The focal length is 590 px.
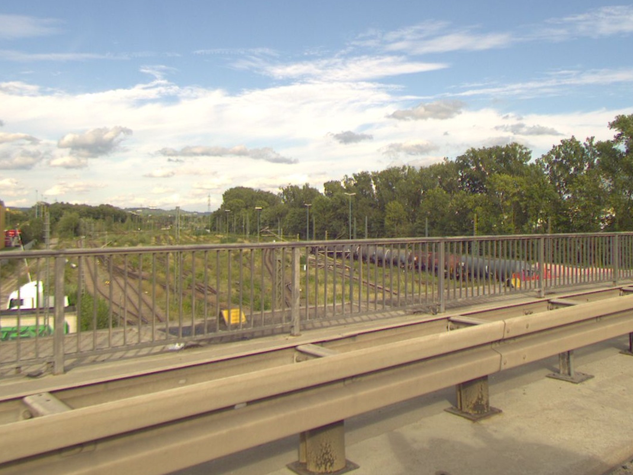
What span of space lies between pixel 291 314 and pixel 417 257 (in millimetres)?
55904

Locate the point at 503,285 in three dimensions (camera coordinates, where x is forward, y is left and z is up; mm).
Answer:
(10880, -3424, -849)

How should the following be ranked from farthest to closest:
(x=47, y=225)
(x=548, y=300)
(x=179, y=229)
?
(x=179, y=229) > (x=47, y=225) > (x=548, y=300)

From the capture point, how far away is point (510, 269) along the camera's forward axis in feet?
29.8

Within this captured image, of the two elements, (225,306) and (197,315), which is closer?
(197,315)

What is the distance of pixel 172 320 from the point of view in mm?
58593

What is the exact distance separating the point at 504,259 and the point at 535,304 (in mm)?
742

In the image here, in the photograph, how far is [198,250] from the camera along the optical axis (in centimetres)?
562

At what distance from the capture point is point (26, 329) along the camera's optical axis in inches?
1589

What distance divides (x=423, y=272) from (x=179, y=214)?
196 ft

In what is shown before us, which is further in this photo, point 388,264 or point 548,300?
point 548,300

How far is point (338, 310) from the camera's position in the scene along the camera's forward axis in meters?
61.3

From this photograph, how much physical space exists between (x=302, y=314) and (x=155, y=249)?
191 feet

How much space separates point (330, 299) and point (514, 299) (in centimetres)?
6137

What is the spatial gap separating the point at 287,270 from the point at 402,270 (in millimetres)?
1798

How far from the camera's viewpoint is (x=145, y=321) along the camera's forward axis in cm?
5729

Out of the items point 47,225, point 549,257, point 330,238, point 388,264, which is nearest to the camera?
point 330,238

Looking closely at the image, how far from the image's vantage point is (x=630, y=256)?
37.1ft

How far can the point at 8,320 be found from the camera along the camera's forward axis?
39.8 meters

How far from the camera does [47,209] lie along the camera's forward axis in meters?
35.9

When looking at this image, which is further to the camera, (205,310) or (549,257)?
(205,310)

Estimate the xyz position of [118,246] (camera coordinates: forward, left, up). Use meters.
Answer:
(5.12, 1.72, -0.07)

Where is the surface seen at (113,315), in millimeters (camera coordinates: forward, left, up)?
(60495, 20775, -7661)
